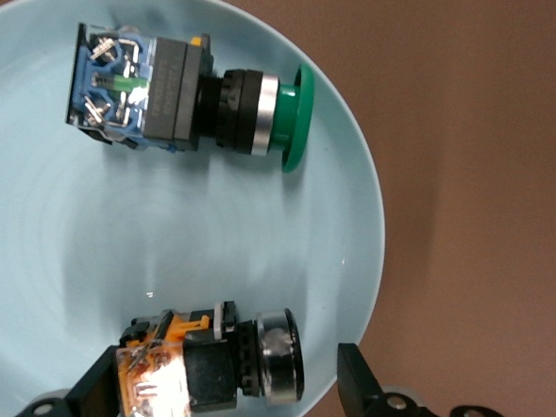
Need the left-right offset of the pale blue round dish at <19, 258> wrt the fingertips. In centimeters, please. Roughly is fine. 8 to the left
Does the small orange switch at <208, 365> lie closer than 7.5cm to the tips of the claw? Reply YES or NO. YES
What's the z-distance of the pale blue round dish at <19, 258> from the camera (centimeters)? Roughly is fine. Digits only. 15
